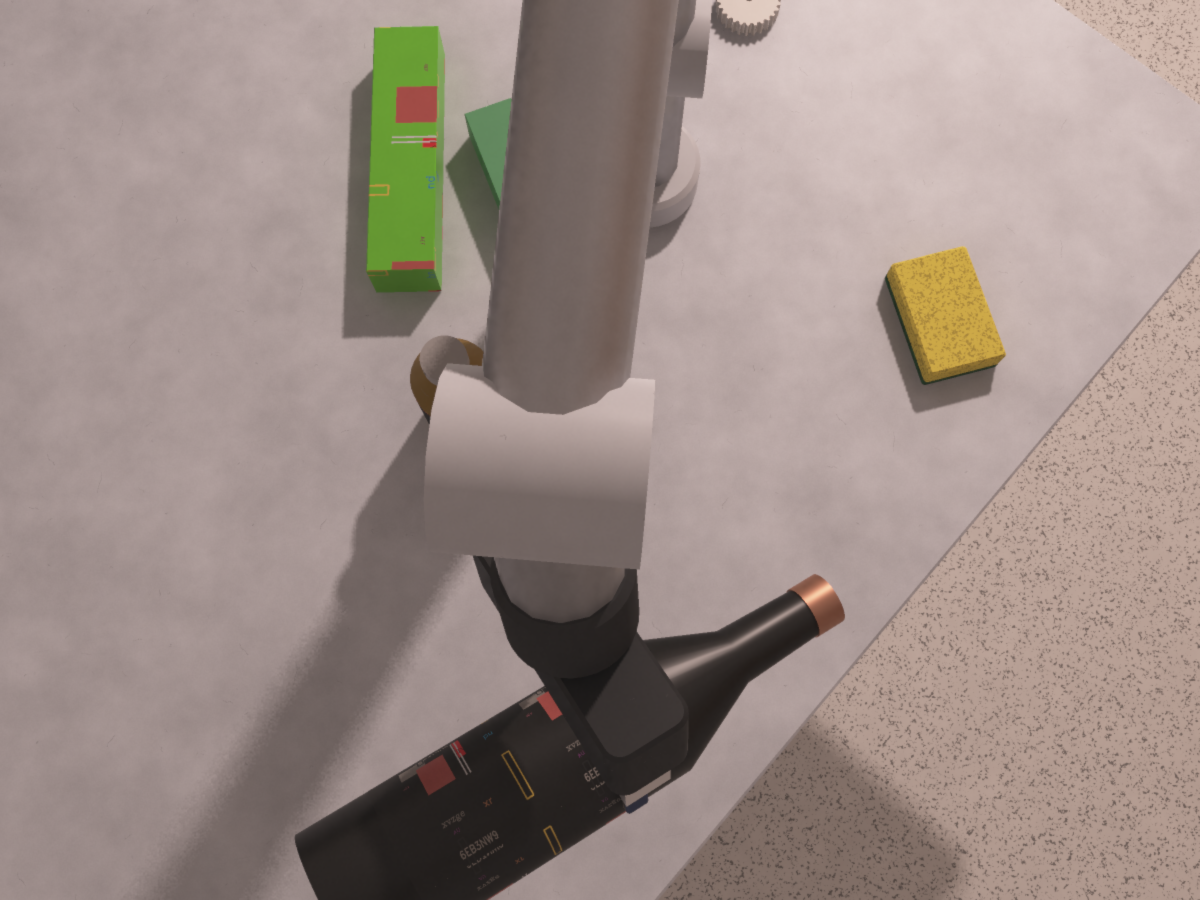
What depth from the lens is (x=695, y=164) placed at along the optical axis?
2.850ft

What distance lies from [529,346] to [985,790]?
4.367ft

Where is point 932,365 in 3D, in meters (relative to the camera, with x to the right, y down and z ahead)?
(0.237, -0.060, 0.838)

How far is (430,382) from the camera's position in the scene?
0.751 m

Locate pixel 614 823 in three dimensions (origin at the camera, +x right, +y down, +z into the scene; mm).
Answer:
(10, 248, 783)

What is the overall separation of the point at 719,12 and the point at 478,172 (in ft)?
0.761

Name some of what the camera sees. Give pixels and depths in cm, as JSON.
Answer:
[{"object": "box", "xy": [406, 160], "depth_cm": 86.5}, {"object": "sponge", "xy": [944, 315], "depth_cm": 84.8}]

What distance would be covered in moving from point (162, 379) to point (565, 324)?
602 mm

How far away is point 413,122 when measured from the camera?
87.3cm

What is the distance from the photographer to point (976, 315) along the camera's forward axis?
2.781 ft

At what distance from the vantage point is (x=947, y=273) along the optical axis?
2.809ft

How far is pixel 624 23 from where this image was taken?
0.341 meters

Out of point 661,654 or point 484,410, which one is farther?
point 661,654

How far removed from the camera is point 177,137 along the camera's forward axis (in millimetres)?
917

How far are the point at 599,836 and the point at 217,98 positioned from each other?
2.061 feet

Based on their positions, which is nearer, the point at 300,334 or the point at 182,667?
the point at 182,667

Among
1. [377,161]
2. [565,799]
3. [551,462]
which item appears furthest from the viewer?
[377,161]

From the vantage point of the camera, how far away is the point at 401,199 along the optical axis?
857 mm
